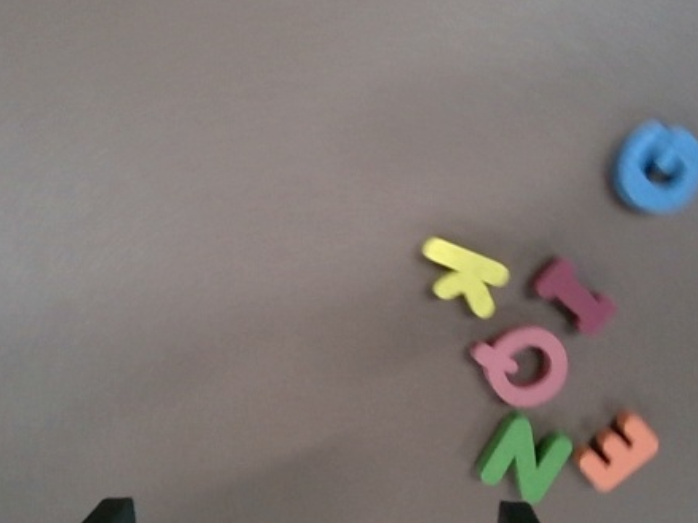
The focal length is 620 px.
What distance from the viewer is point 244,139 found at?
230 millimetres

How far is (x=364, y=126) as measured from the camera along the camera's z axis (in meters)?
0.232

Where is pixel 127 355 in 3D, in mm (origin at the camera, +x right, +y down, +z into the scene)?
(-87, 37, 240)

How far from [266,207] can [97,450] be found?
0.395 ft

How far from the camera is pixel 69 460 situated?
245 millimetres

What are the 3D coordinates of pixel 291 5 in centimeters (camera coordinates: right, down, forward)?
(-2.0, -9.0, 22.4)

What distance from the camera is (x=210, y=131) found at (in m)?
0.229

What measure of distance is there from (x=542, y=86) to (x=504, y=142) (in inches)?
0.96

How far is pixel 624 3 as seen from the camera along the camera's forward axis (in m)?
0.231

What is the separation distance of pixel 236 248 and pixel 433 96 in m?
0.093

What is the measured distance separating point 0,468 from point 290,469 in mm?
117

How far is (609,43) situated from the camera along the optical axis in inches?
9.15

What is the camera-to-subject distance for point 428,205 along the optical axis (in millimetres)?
238

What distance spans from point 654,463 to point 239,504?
180 millimetres

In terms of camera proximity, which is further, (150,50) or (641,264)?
(641,264)

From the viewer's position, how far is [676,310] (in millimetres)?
250

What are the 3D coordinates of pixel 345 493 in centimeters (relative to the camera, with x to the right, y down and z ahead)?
(-0.1, 9.8, 25.4)

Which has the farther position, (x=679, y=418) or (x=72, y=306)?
(x=679, y=418)

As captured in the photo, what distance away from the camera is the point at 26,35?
22.1 cm

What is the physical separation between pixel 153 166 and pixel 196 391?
0.089 meters

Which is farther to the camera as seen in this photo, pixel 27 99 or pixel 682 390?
pixel 682 390
